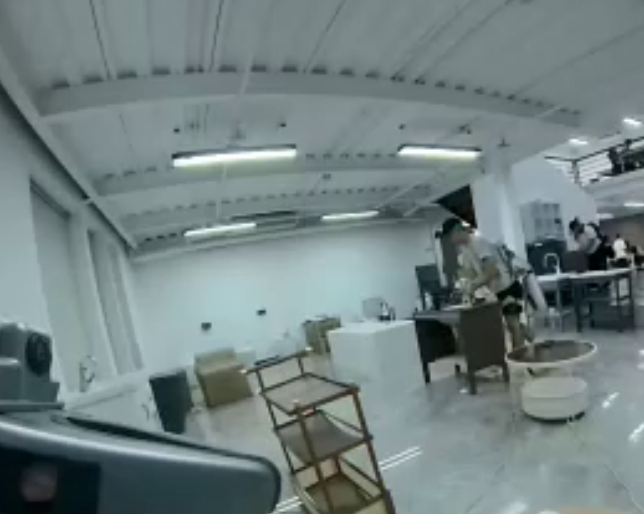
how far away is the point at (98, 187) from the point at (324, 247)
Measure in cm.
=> 329.6 cm
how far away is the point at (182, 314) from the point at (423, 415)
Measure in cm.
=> 458.9 cm
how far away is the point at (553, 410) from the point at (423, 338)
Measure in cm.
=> 172.9 cm
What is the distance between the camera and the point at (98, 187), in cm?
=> 432.7 cm
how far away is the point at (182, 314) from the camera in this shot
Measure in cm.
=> 606.6 cm
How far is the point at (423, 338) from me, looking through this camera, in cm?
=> 351.5 cm
